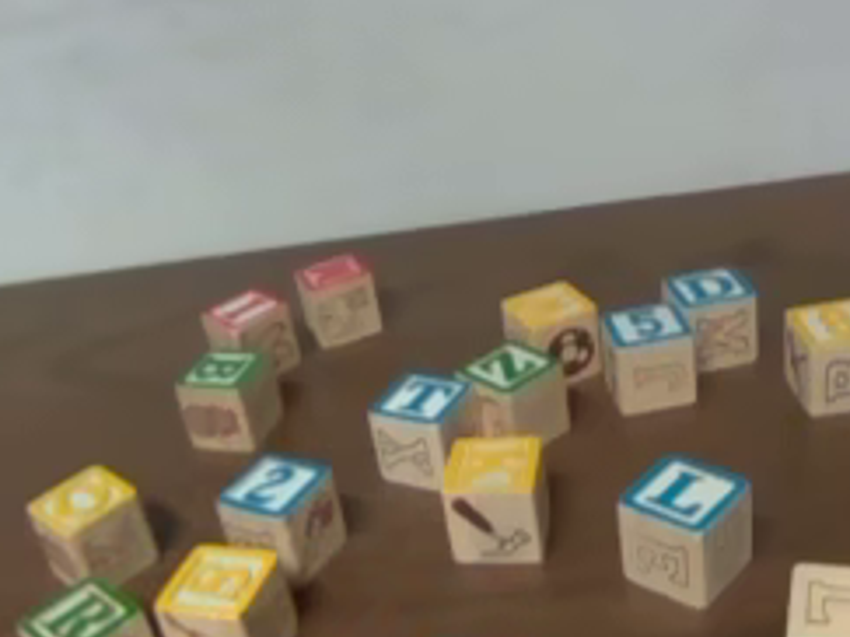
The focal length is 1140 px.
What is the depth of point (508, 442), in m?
0.378
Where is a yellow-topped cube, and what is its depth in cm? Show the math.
Location: (229, 607)
Opposite edges: (159, 616), (295, 616)
Size in pixels = 295 − 159 = 136 px
True size ≈ 4.1 cm
Distance from the camera = focal length × true size / size in pixels = 1140 × 4.1 / 136 = 34.4 cm
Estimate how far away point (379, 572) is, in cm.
38.3
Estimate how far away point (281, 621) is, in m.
0.352
